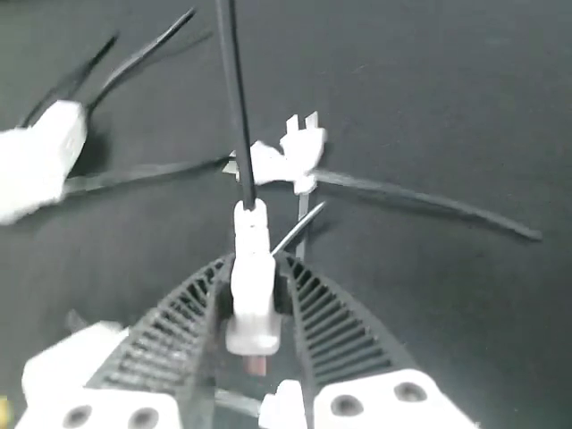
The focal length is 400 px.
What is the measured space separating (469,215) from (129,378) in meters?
0.199

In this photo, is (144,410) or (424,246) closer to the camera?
(144,410)

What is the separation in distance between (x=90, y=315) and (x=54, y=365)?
41 millimetres

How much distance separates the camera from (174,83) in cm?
30.9

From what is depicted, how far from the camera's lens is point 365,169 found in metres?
0.248

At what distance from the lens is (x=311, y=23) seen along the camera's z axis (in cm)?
30.9

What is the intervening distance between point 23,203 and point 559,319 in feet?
1.051

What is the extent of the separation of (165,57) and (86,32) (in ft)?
0.298

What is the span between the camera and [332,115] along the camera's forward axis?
0.884 feet

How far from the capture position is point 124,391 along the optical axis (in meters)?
0.074

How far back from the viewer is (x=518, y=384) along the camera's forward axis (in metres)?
0.187

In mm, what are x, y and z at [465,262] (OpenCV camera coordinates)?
(97, 28, 214)

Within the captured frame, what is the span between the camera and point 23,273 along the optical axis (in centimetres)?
26.1

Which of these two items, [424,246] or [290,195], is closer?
[424,246]

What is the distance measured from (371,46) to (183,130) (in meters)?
0.145

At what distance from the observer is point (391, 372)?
8.0 centimetres

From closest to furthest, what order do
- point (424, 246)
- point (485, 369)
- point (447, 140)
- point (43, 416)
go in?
point (43, 416)
point (485, 369)
point (424, 246)
point (447, 140)

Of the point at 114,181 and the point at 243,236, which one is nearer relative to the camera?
the point at 243,236

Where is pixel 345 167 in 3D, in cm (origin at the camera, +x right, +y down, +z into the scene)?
(4.0, -2.5, 25.1)

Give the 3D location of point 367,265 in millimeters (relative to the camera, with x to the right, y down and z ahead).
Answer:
(48, 31, 222)

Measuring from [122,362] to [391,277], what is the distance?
0.163 metres

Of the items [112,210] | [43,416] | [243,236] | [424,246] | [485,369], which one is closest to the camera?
[43,416]

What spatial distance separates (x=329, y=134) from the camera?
10.37 inches
